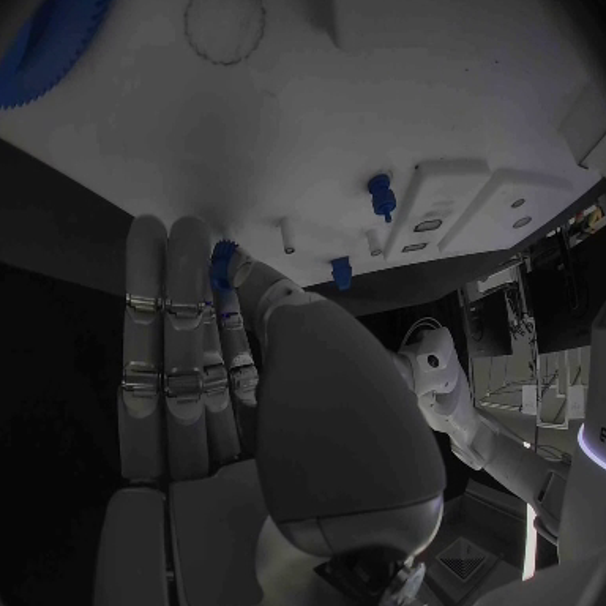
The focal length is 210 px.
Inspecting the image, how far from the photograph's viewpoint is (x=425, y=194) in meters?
0.120

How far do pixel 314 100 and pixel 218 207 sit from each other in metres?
0.070

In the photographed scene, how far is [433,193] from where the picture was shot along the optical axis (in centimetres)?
11.8

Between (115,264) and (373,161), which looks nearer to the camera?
(373,161)

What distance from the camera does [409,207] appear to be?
0.435 feet

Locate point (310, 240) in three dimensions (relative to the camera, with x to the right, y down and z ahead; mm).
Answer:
(6, -41, 172)

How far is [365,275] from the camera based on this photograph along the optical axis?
0.965ft

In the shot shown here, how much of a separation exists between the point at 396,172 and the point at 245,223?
3.82 inches

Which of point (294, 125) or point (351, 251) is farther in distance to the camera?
point (351, 251)

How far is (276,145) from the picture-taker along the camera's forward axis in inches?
3.38

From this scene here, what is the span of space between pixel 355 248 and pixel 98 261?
22.7 cm

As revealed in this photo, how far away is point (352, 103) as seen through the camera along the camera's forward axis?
0.072m

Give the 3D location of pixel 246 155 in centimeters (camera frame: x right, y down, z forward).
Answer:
(-2.4, -5.4, 8.6)

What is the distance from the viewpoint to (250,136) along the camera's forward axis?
3.07 inches

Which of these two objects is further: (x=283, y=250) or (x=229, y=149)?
(x=283, y=250)

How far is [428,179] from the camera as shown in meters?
0.106

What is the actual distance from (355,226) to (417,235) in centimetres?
5.9
